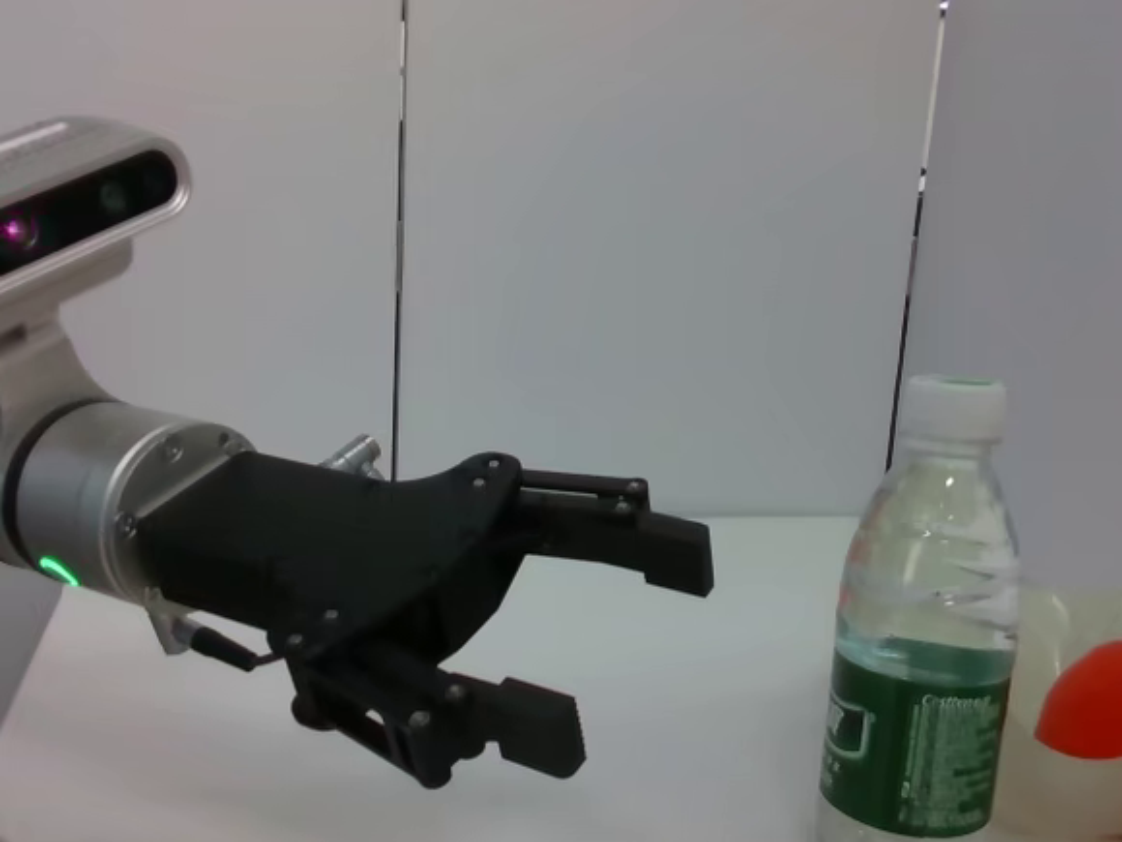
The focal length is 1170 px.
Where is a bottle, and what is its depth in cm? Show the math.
Location: (931, 573)
Edge pixels: (836, 633), (1013, 651)
Apparent size = √((1013 - 836)² + (651 - 633)²) = 178 px
Real size ≈ 5.7 cm
Depth = focal length × real size / apparent size = 1170 × 5.7 / 178 = 37.5 cm
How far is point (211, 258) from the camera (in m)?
0.793
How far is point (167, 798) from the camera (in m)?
0.436
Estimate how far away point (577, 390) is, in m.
0.881
